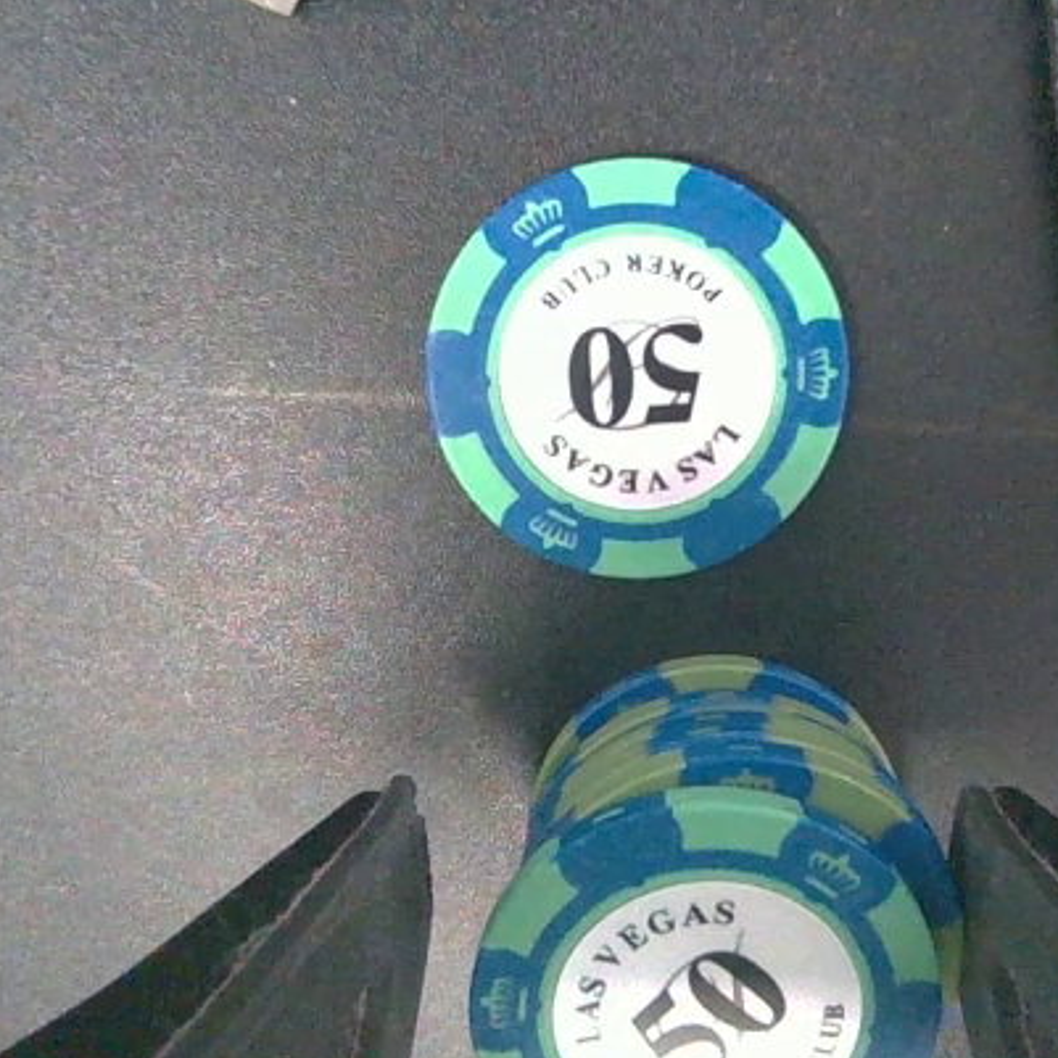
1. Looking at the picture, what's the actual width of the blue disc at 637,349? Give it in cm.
3.9
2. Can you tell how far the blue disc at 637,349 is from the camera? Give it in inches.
3.8
